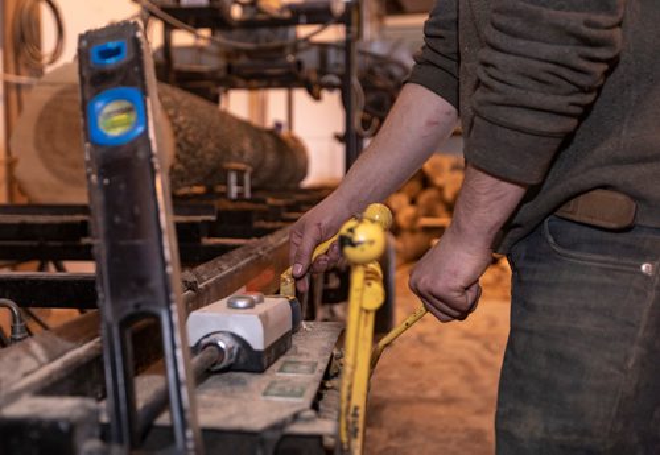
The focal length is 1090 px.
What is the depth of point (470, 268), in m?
1.438
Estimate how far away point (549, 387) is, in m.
1.427
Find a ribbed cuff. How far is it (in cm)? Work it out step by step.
Location: (510, 152)
Endpoints: (465, 140), (551, 162)
Span in the image = √((551 - 465)² + (162 - 140)²) = 89 px
True span ≈ 10.9 cm
Distance = focal length × true span / span in the image = 1090 × 10.9 / 89 = 133.5 cm
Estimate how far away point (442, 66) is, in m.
1.719
